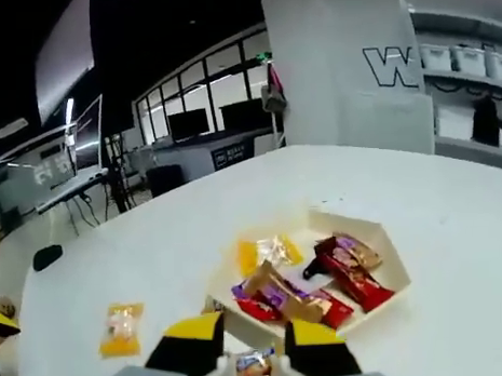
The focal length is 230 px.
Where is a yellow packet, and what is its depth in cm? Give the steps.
Pixel: (277, 250)
Edge pixels: (236, 260), (294, 245)
Size in pixels = sqrt((294 - 236)^2 + (260 - 245)^2) = 60 px
True size ≈ 7.3 cm
Distance from the camera = focal length * true size / size in pixels = 230 * 7.3 / 60 = 28.0 cm
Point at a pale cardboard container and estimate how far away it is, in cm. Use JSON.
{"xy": [307, 226], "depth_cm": 32.5}
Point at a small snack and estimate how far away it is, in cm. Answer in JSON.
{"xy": [119, 343], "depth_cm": 17.8}
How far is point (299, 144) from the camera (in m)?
2.53
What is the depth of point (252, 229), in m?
0.30
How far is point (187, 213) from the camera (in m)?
0.49
